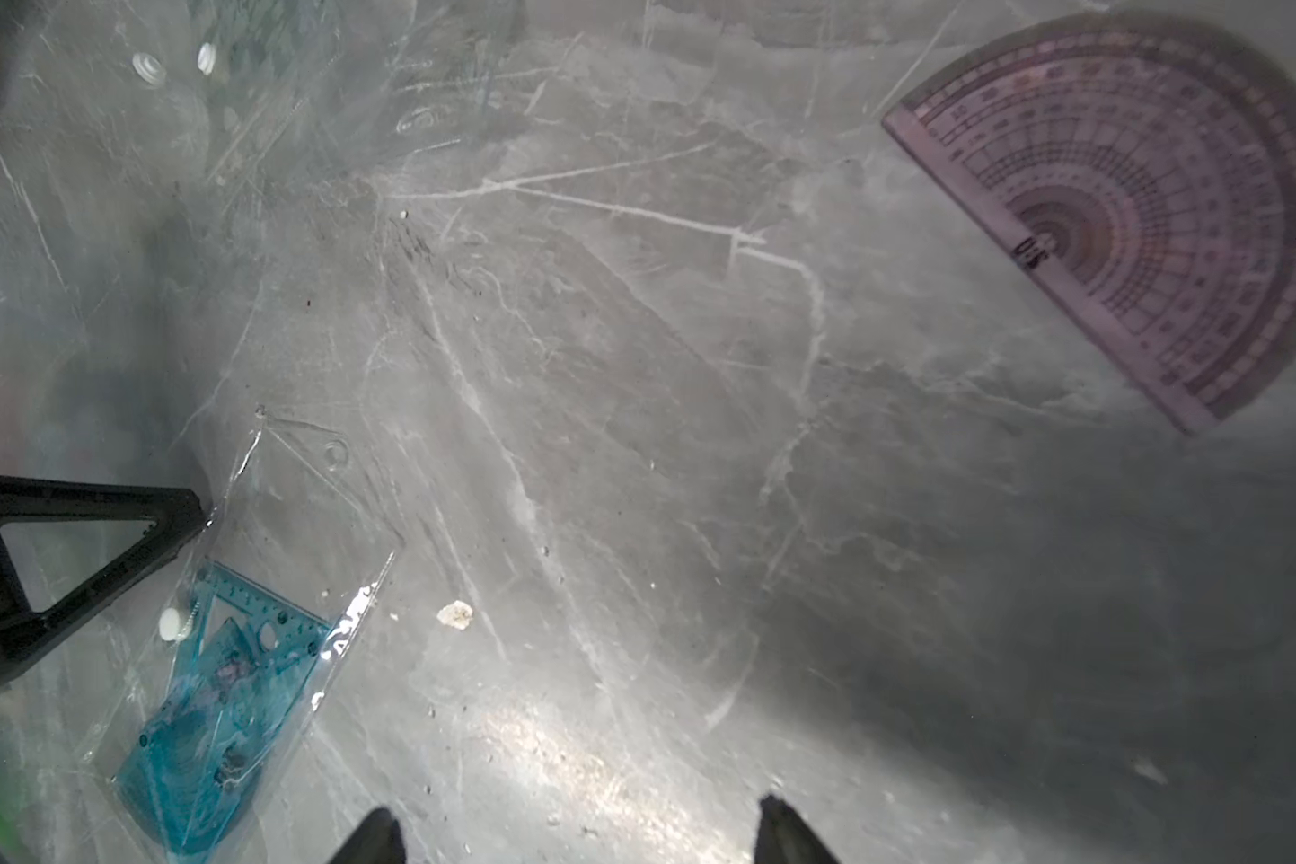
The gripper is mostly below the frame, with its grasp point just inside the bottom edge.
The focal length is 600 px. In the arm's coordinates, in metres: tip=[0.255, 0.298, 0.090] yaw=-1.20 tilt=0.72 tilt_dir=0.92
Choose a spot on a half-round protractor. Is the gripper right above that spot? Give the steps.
Half-round protractor: pixel (1138, 216)
Going straight down, the gripper lands at: (685, 731)
Gap right in the picture ≈ 0.106 m
Gap up in the picture ≈ 0.114 m
Picture right, in the arm's axes = (cos(yaw), sin(yaw)) = (cos(-1.20), sin(-1.20)) = (0.362, -0.932)
Picture up, in the arm's axes = (-sin(yaw), cos(yaw)) = (0.932, 0.362)
Move = gap right × picture right + gap up × picture up = 0.106 × (0.362, -0.932) + 0.114 × (0.932, 0.362) = (0.145, -0.058) m
New position = tip + move = (0.255, 0.298) + (0.145, -0.058) = (0.400, 0.240) m
Distance to move = √(0.145² + (-0.058)²) = 0.156 m
Lined up (within 0.02 m)? 0.156 ≥ 0.02, so no
